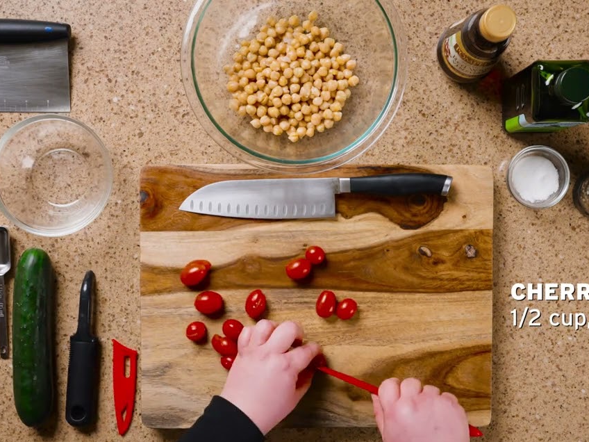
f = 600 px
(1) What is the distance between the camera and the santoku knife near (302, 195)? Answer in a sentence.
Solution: Looking through the camera, the santoku knife near (302, 195) is about 66.1 centimeters away.
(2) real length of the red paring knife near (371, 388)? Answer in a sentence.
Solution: Physically, the red paring knife near (371, 388) is about 19.4 centimeters in length.
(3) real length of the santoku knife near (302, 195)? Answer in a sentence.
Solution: The longest side of the santoku knife near (302, 195) is approximately 29.7 centimeters.
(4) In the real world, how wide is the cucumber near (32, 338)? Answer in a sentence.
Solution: The real-world width of the cucumber near (32, 338) is close to 4.3 centimeters.
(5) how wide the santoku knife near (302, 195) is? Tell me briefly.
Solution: The width of the santoku knife near (302, 195) is 4.1 centimeters.
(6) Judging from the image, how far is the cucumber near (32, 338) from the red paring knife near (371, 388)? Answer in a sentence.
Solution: A straight line from the cucumber near (32, 338) to the red paring knife near (371, 388) would be 37.7 centimeters long.
